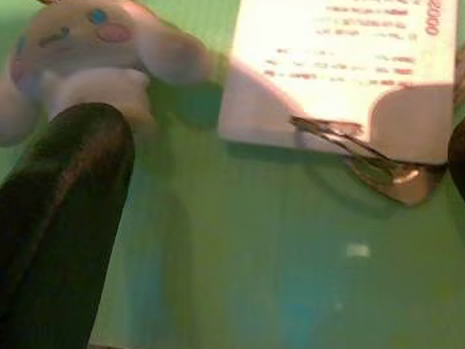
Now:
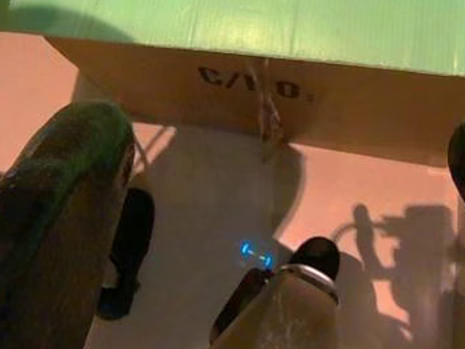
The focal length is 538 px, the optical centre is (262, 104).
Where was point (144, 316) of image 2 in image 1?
out of view
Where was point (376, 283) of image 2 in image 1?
out of view
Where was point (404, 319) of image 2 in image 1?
out of view
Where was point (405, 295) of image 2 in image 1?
out of view
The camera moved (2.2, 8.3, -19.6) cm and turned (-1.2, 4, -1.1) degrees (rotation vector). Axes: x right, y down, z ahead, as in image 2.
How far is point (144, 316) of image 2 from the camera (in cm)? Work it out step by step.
Match in image 1: out of view, so can't triangulate
Depth: about 72.8 cm
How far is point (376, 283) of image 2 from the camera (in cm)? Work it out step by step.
Match in image 1: out of view, so can't triangulate
Depth: about 71.3 cm
